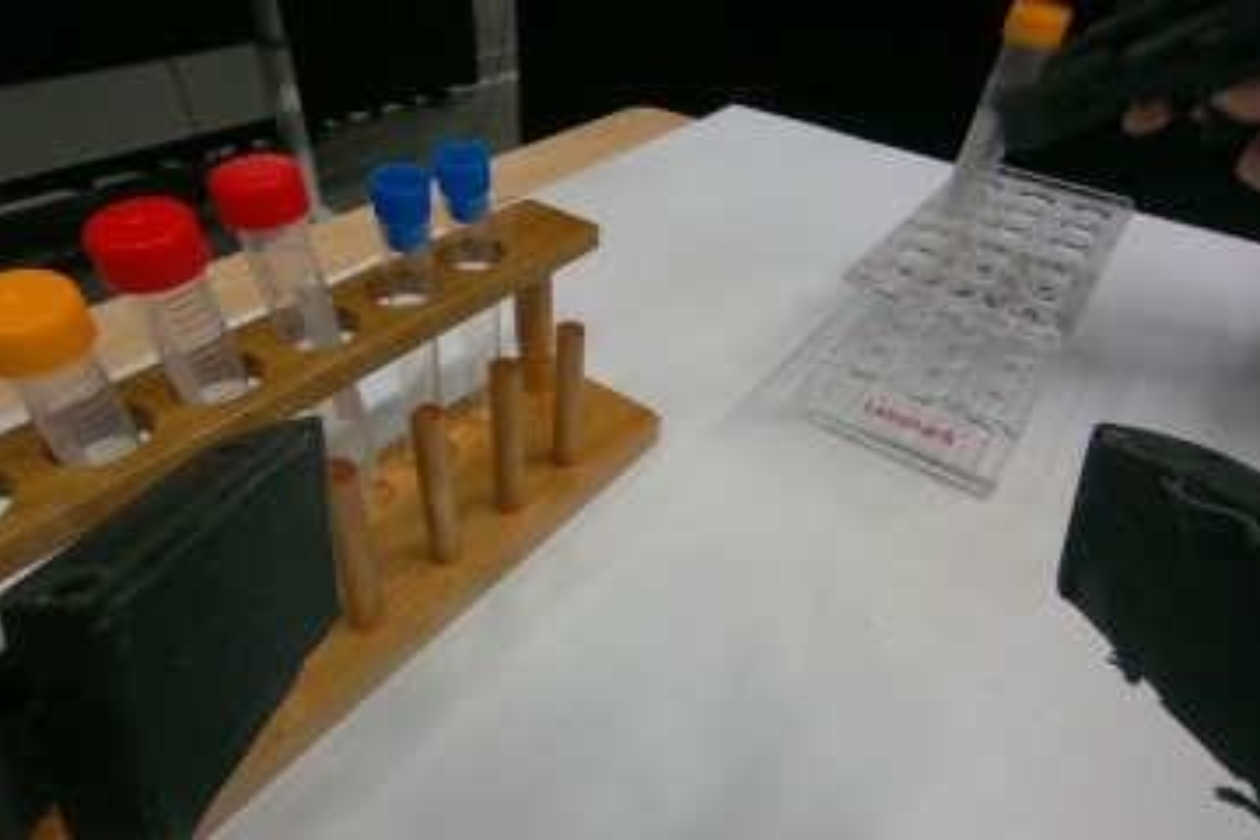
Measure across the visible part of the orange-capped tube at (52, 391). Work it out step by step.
Real size ≈ 4.2 cm
Endpoints: (0, 273), (84, 462)
Size in pixels = √((84 − 0)² + (462 − 273)²) = 207 px
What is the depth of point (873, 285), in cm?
28.0
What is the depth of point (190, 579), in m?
0.063
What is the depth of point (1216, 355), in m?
0.384
